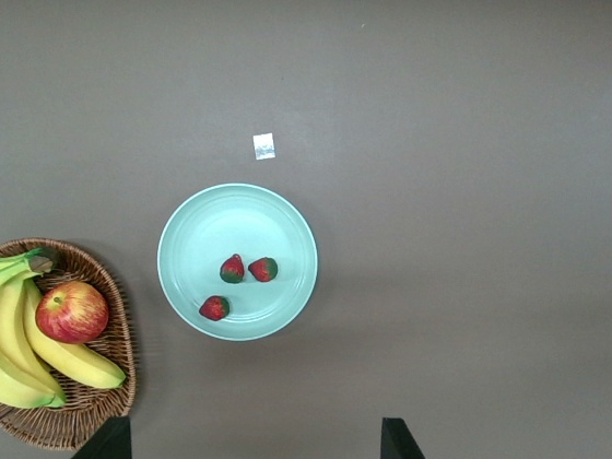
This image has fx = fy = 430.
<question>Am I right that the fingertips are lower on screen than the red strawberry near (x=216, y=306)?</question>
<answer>Yep.</answer>
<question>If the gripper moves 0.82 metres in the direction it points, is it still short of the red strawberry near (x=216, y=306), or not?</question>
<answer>nope</answer>
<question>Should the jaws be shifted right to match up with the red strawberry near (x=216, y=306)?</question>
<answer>nope</answer>
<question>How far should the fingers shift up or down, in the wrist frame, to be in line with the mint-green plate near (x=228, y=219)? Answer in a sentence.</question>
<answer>Moving 0.090 metres up aligns it.</answer>
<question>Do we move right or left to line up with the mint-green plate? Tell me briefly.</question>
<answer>Left.</answer>
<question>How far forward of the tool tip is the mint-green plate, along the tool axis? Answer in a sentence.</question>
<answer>It's 0.379 metres.</answer>
